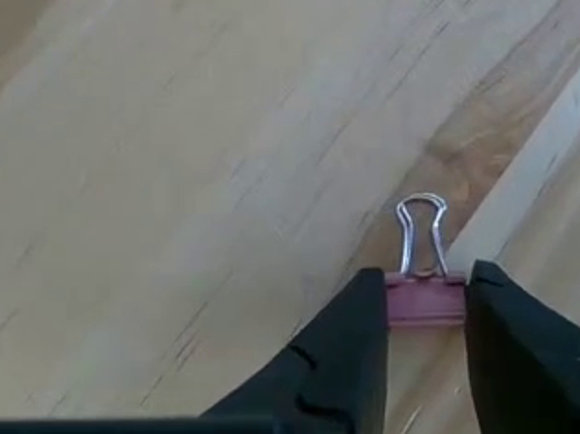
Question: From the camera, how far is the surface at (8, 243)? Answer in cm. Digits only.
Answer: 11.5

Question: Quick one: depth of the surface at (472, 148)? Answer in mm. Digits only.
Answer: 102

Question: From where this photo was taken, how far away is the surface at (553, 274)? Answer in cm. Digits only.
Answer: 9.6

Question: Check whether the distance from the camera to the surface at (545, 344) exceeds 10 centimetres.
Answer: no

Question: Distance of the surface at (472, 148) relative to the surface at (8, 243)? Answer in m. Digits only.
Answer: 0.084

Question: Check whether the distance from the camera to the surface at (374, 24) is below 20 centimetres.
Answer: yes

